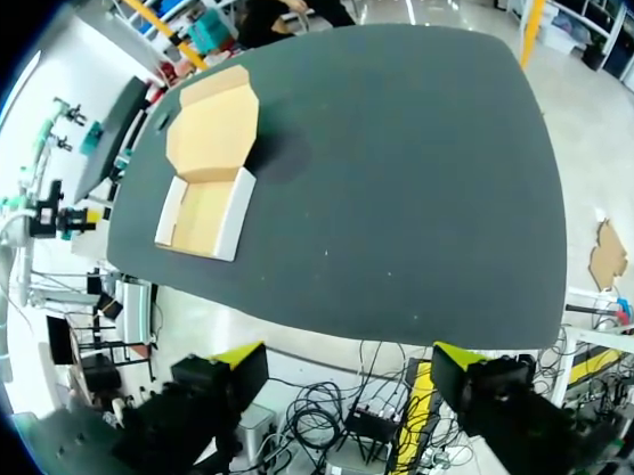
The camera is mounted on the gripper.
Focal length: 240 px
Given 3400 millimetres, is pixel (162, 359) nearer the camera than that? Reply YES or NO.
YES
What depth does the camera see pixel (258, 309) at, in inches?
That's 13.1 inches.
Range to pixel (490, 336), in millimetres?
It's about 216 millimetres away.
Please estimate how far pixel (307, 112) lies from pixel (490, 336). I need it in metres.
I get 0.451 metres.
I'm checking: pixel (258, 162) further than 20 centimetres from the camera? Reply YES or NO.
YES
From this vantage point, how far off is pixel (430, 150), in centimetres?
Pixel (430, 150) sits about 29.5 centimetres away.
